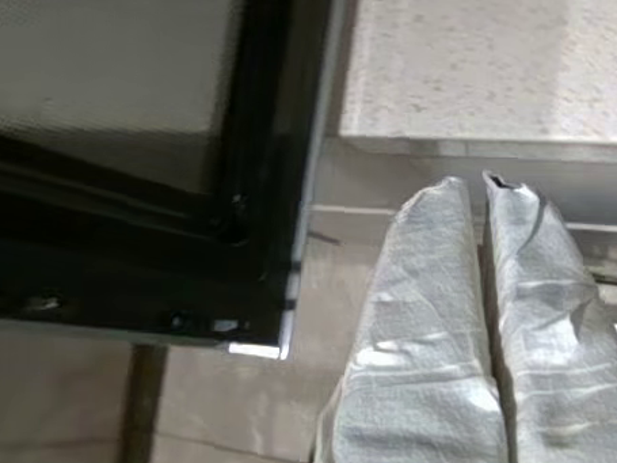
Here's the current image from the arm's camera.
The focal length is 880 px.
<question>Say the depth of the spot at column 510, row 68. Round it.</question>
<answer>roughly 44 cm</answer>
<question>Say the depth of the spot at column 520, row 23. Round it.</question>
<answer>roughly 44 cm</answer>
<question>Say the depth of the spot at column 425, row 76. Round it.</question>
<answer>roughly 47 cm</answer>
